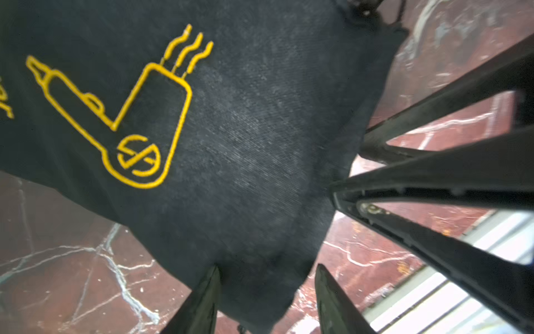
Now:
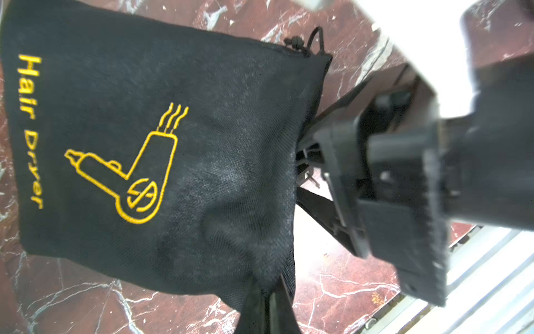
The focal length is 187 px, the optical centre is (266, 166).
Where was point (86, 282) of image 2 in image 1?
[65, 245]
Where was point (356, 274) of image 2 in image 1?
[386, 242]
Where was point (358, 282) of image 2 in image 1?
[386, 250]
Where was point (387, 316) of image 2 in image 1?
[408, 285]
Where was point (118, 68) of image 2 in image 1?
out of view
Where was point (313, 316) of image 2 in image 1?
hidden
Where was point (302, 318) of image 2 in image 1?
hidden
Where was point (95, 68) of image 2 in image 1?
out of view
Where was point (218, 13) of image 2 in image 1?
out of view
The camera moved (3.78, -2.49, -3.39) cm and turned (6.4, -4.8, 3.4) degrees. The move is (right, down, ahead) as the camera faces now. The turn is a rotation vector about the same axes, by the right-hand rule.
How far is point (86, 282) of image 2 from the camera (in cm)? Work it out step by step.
Match in image 1: (65, 245)
Lens distortion: small, but non-square pixels can throw off triangulation
Estimated depth ~ 19.6 cm
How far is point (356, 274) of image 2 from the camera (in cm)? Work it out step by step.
Match in image 1: (386, 242)
Lens distortion: small, but non-square pixels can throw off triangulation
Estimated depth ~ 18.8 cm
